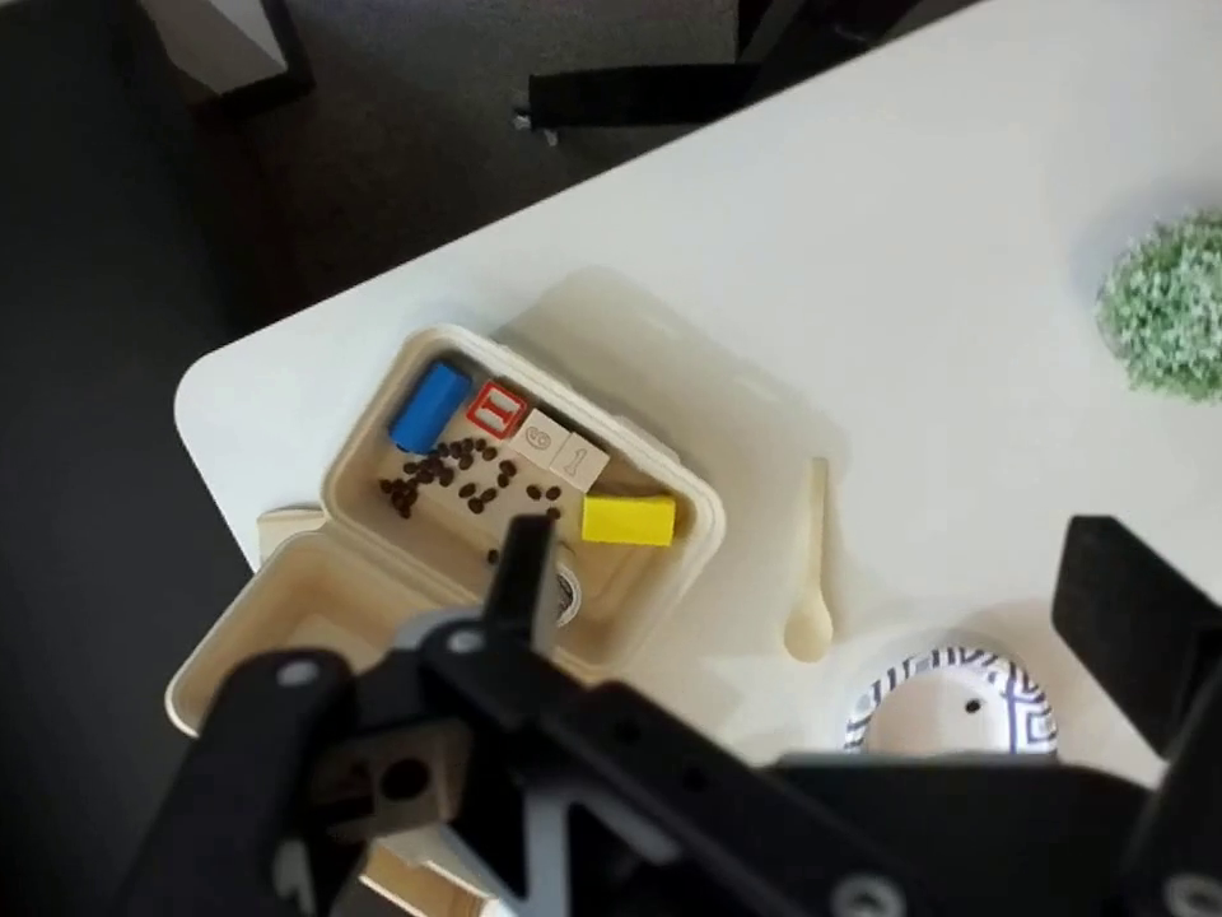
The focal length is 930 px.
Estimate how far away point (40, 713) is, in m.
0.92
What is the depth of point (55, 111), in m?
0.83
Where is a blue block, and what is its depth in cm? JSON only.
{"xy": [429, 406], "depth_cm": 61.2}
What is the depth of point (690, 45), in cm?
132.3
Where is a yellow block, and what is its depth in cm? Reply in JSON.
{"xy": [628, 518], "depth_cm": 61.9}
